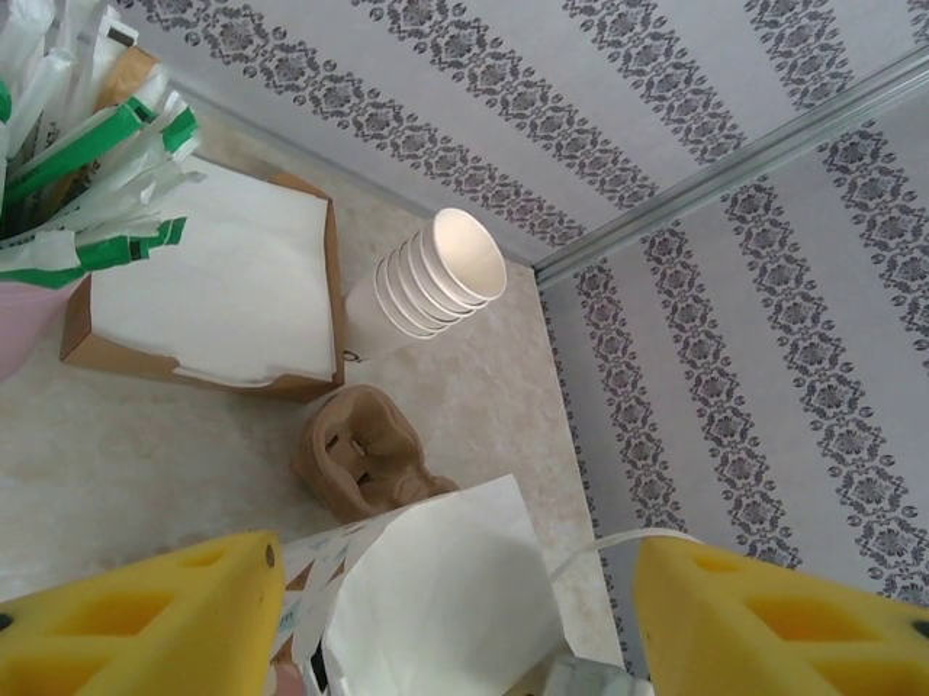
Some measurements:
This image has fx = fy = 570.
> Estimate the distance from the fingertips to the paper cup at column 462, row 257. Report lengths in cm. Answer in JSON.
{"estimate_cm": 43.4}
